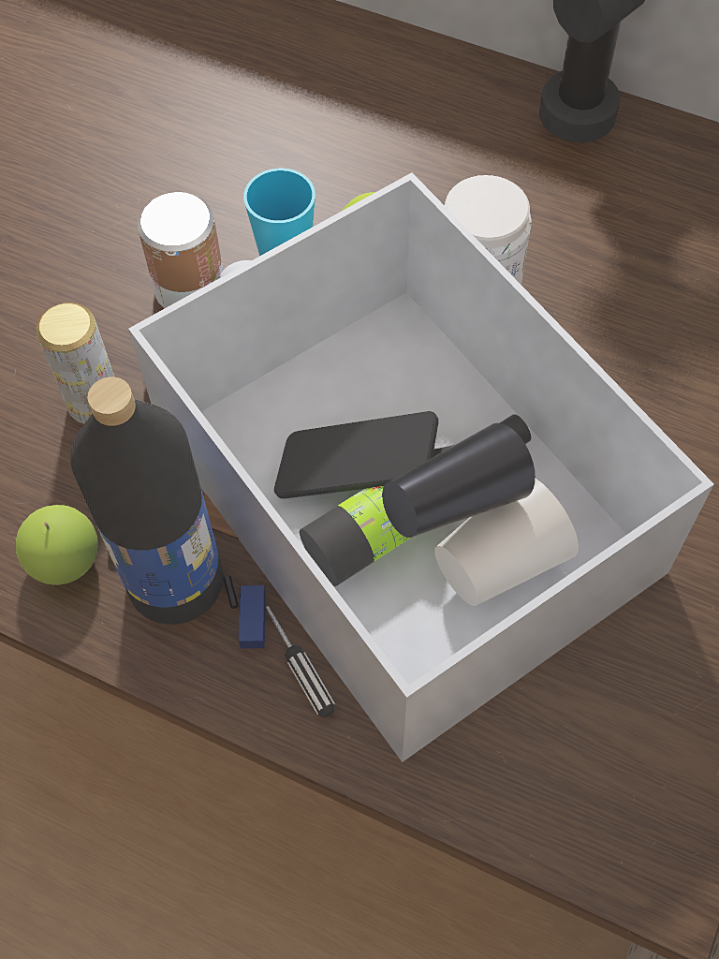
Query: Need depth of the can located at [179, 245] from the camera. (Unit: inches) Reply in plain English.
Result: Maybe 45.4 inches.
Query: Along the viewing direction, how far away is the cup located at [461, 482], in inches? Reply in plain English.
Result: The camera is 38.6 inches from the cup located at [461, 482].
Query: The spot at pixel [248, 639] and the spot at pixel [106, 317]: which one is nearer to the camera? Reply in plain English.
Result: The spot at pixel [248, 639] is nearer.
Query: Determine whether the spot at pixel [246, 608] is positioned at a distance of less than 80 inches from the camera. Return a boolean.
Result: true
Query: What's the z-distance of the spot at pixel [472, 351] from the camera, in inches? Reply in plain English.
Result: Its depth is about 47.1 inches.
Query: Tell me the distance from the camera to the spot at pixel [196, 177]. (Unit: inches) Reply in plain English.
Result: Around 52.7 inches.
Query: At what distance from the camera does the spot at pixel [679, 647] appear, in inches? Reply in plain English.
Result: The camera is 42.2 inches from the spot at pixel [679, 647].
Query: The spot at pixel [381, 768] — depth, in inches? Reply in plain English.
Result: Close to 40.2 inches.
